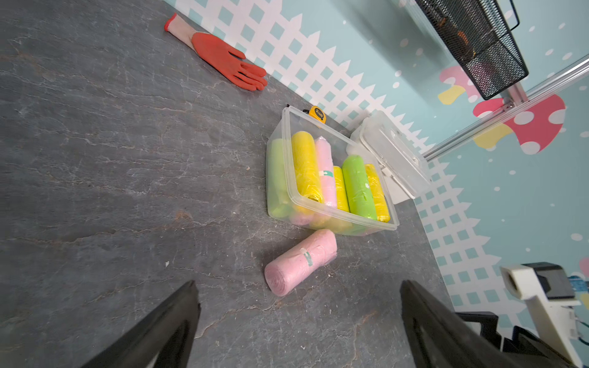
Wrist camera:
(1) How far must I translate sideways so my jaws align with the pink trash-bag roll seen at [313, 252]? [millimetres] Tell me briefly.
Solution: Estimate: 26 millimetres right.
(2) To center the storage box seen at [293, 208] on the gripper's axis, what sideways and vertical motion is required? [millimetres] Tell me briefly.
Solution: Go 6 millimetres left and 95 millimetres down.
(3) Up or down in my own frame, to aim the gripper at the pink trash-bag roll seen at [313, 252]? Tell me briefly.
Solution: It's down.
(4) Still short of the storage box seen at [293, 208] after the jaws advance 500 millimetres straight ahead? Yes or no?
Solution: No.
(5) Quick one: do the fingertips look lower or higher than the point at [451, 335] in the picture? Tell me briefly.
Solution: The fingertips are higher in the picture.
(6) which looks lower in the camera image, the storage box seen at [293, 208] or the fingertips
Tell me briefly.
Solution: In the camera image, the fingertips appear lower than the storage box seen at [293, 208].
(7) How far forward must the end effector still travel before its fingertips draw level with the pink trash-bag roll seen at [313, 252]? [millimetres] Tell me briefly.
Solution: About 176 millimetres along the axis.
